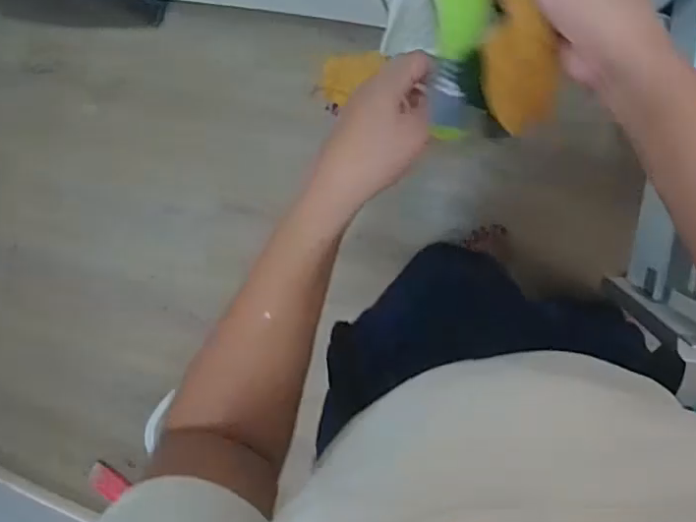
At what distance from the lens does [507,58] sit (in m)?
0.31

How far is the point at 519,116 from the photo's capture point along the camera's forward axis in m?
0.33

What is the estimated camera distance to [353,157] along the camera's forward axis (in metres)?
0.37

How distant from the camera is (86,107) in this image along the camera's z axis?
4.174 ft

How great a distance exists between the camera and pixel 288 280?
379mm

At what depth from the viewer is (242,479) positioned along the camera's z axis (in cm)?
37.9

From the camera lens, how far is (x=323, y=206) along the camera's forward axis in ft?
1.23
